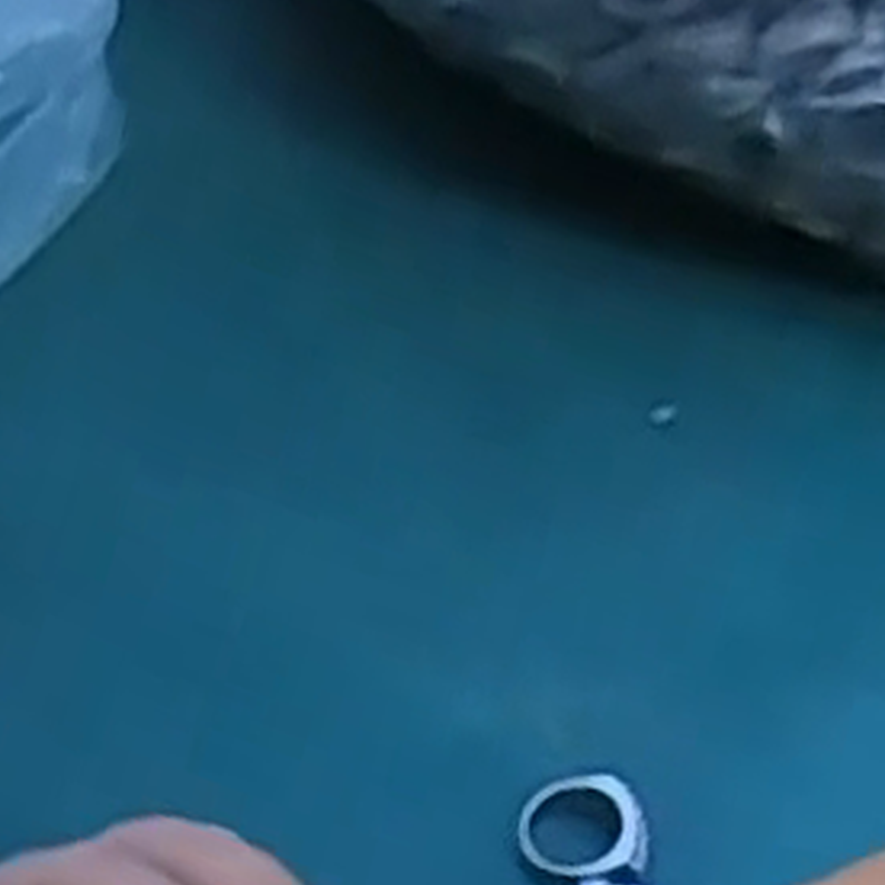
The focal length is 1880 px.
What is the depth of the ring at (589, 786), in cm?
37.3
